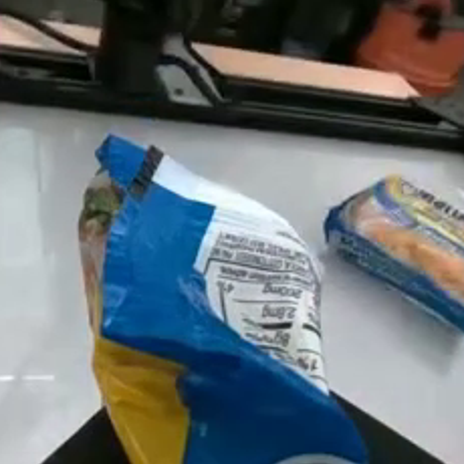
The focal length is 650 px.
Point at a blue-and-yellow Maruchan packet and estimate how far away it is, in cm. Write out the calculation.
Location: (235, 428)
Opposite edges: (111, 421), (324, 373)
Span in the image = sqrt((324 - 111)^2 + (421 - 373)^2) = 218 px
True span: about 2.5 cm
Depth = focal length * true span / span in the image = 650 * 2.5 / 218 = 7.5 cm
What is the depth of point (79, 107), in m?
0.543
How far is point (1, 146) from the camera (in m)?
0.480
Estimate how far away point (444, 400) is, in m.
0.391
